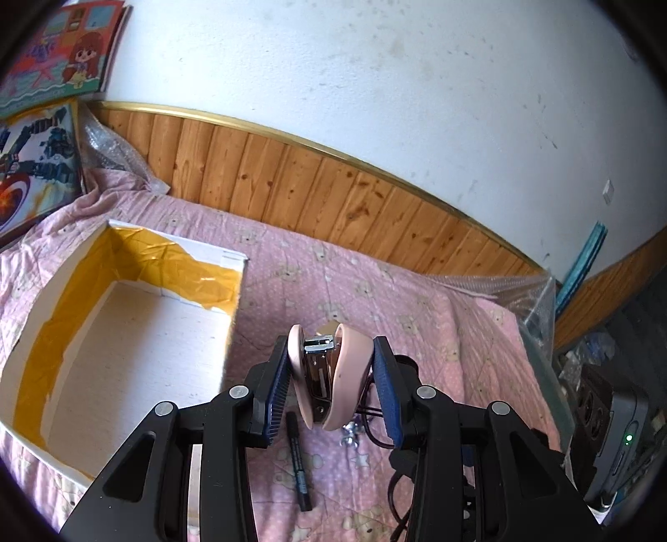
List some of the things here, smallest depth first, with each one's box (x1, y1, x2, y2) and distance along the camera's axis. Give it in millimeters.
- black marker pen: [286, 412, 313, 512]; 227 mm
- clear plastic bag: [431, 273, 556, 360]; 794 mm

